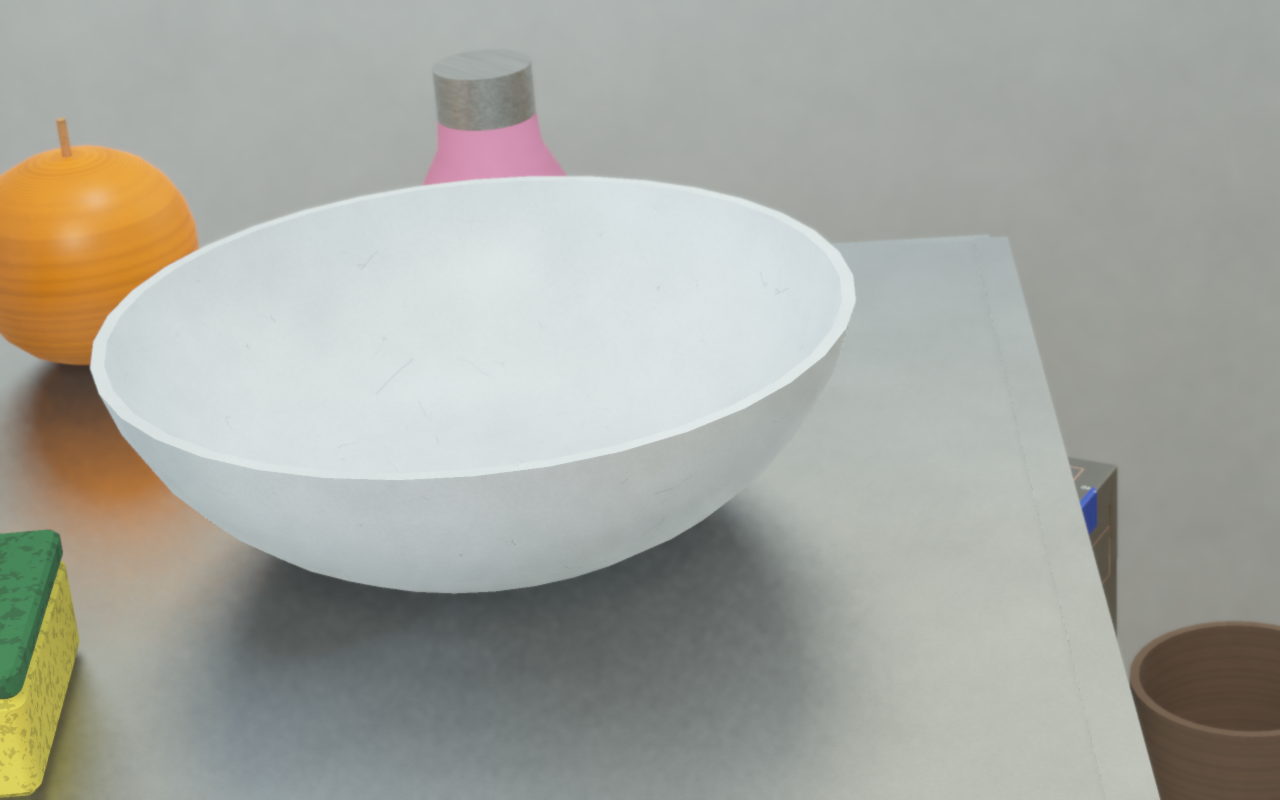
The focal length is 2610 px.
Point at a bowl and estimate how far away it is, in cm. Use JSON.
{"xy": [478, 374], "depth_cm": 65.6}
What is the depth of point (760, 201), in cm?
123.0
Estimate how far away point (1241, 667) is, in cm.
88.6
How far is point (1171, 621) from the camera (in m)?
1.285
